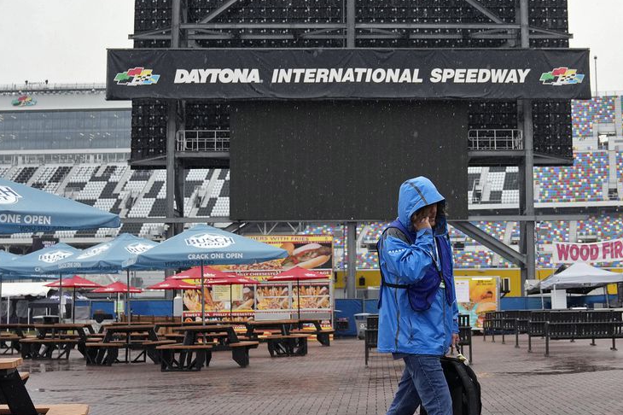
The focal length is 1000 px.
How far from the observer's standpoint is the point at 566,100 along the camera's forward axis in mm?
37492

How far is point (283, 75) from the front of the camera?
35.9 m

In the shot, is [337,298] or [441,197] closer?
[441,197]

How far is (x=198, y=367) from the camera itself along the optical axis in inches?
682

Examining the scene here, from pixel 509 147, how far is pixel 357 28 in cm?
806

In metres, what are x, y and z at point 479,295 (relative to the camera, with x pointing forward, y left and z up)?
(34.29, -5.75, -3.03)

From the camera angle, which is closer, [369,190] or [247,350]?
[247,350]

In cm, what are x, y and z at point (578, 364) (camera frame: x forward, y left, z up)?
(1651, -440, -258)

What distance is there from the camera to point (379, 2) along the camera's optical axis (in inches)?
1517

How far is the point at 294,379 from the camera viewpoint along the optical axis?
48.5 ft

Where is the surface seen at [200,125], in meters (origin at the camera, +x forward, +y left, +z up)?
(38.92, 4.36, 3.22)

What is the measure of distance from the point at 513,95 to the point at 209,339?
2061 centimetres

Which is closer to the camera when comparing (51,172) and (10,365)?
(10,365)

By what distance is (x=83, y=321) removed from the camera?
109 ft

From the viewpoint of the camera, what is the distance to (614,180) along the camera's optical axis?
6500 cm

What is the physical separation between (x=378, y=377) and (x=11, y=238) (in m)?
55.5

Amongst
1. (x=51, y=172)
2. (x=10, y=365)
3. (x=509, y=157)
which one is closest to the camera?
(x=10, y=365)

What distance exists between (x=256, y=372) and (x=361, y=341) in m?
12.7

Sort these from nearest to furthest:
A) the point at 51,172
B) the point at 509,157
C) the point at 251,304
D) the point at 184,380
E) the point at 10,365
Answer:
the point at 10,365
the point at 184,380
the point at 251,304
the point at 509,157
the point at 51,172

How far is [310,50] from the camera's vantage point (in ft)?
118

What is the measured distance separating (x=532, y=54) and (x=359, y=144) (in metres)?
7.01

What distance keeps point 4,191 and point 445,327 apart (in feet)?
14.2

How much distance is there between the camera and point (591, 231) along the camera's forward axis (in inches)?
2434
